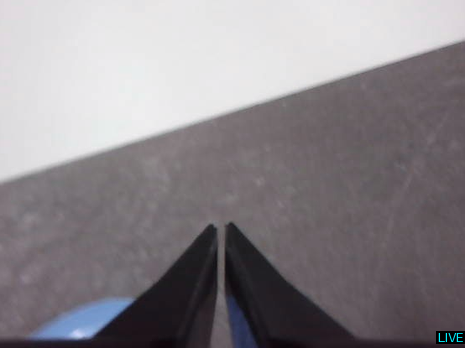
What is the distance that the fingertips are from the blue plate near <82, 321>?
~30.6 cm
